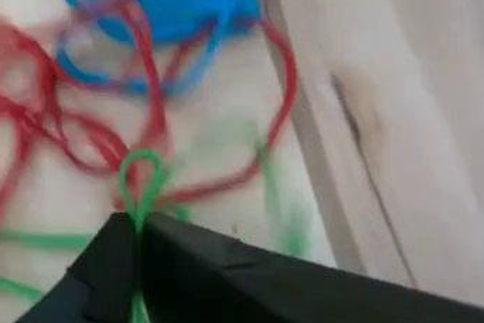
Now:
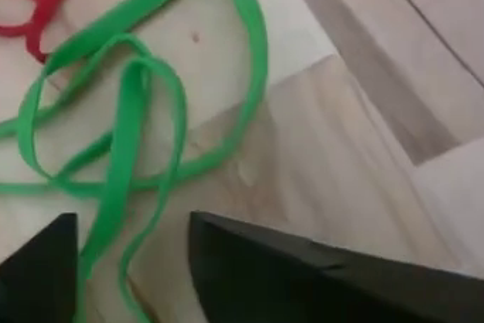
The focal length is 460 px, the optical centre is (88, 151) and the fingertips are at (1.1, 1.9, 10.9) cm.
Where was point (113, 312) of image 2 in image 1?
out of view
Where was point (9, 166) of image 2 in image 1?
[51, 277]
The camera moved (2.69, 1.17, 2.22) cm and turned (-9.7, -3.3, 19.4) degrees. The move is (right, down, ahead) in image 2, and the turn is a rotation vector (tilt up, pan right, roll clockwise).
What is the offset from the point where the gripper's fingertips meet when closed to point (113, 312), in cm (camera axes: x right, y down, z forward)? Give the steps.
Match in image 1: out of view, so can't triangulate
Depth ≈ 11.4 cm
Right of the camera = (x − centre x) × depth / focal length = (113 − 88) × 11.4 / 460 = 0.6 cm
Down from the camera = (y − centre y) × depth / focal length = (312 − 151) × 11.4 / 460 = 4.0 cm
Offset = (right, down, depth) − fingertips = (0.6, 4.0, 11.4) − (1.1, 1.9, 10.9) = (-0.5, 2.1, 0.5) cm
Between the fingers? no
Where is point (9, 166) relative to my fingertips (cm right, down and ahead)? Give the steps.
Match in image 1: (51, 277)
Lens distortion: small
Corrected for the turn = (51, 277) rotated by (9.7, 3.3, -19.4) degrees = (108, 198)
Parallax in x = 108 − 9 = 99 px
Pixels from centre = 108 − 88 = 20 px
Depth = (focal length × move right − pixels from centre × move ahead) / parallax = (460 × 2.69 − 20 × 2.22) / 99 = (1237.4 − 44.4) / 99 = 1193 / 99 = 12.1 cm
Right of the camera = (x − centre x) × depth / focal length = (9 − 88) × 12.1 / 460 = -2.1 cm
Down from the camera = (y − centre y) × depth / focal length = (166 − 151) × 12.1 / 460 = 0.4 cm
Offset = (right, down, depth) − fingertips = (-2.1, 0.4, 12.1) − (1.1, 1.9, 10.9) = (-3.2, -1.5, 1.2) cm
Between the fingers? no
